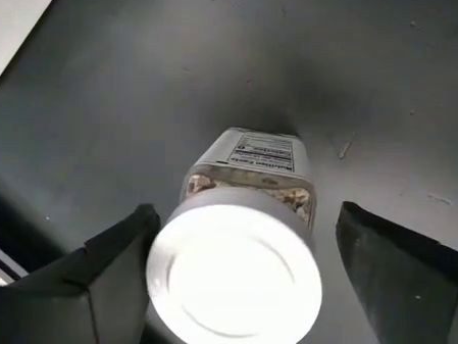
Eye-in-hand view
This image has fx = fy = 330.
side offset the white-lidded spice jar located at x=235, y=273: 6mm to the left.
